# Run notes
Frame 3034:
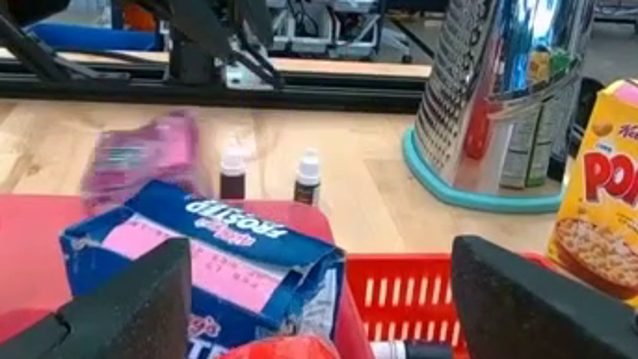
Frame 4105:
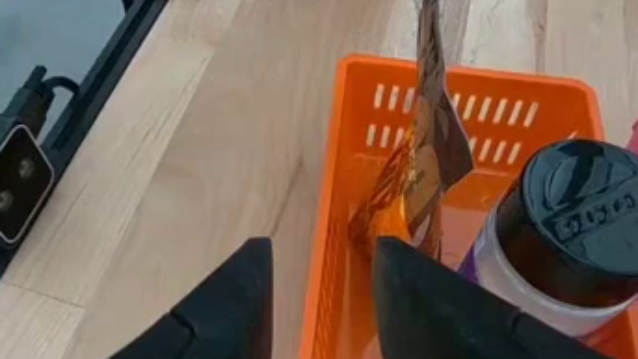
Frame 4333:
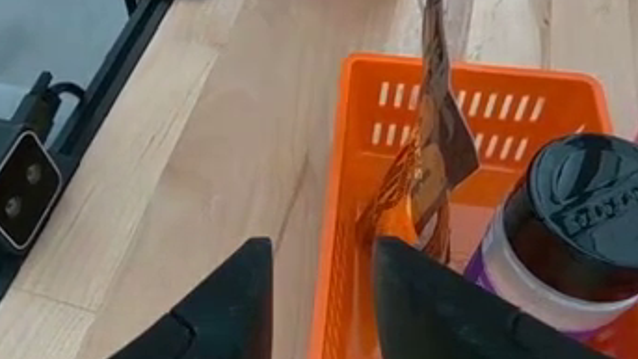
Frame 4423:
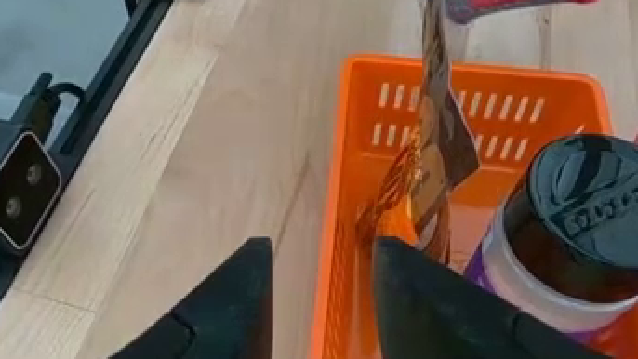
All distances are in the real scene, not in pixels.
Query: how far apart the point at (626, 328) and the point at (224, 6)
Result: 281 millimetres
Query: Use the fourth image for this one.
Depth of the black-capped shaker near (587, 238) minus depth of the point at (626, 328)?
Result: -53 millimetres
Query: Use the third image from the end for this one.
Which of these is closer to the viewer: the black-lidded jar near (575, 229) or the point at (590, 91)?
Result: The black-lidded jar near (575, 229)
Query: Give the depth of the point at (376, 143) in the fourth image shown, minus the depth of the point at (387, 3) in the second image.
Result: -84 millimetres
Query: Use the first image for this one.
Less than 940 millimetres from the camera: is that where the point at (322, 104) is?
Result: Yes
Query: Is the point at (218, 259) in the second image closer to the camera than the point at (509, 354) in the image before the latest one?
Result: No
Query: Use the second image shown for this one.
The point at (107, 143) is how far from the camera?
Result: 308 millimetres
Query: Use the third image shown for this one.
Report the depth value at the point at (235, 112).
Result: 327 millimetres
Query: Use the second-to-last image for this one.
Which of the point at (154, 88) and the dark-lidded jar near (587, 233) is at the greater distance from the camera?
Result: The point at (154, 88)
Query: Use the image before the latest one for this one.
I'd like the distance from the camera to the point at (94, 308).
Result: 262 millimetres
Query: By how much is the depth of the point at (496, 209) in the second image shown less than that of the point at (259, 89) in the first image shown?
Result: 429 millimetres
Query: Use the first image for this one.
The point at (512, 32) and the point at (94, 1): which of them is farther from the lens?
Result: The point at (94, 1)
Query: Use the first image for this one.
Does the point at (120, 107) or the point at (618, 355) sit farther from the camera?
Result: The point at (120, 107)
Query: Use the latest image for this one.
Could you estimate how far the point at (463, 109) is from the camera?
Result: 280 millimetres
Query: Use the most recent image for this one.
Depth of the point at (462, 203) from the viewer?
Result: 302 millimetres
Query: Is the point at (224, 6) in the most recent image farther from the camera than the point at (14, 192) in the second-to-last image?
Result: Yes
